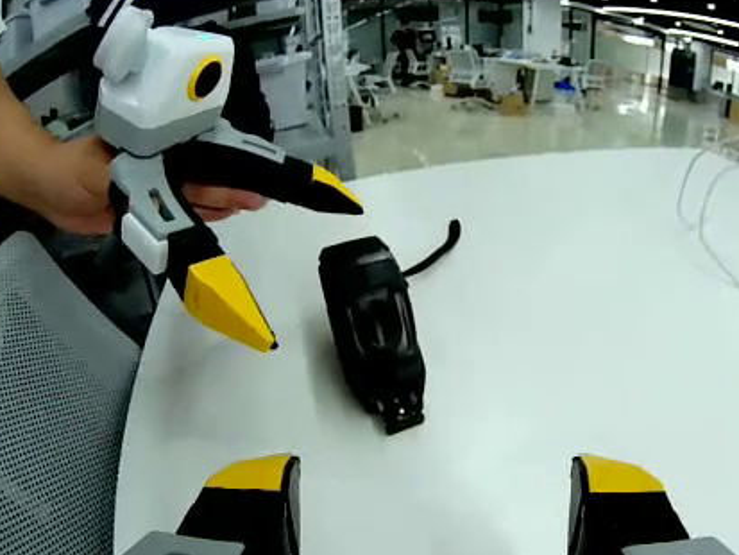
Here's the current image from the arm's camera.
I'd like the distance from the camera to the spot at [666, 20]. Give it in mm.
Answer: 3470 mm.
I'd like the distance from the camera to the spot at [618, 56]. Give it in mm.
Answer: 4017 mm.
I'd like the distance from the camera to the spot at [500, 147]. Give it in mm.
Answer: 2818 mm.
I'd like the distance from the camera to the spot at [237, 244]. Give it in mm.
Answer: 446 mm.
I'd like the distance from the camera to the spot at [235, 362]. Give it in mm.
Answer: 282 mm.
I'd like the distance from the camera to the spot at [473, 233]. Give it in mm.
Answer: 381 mm.
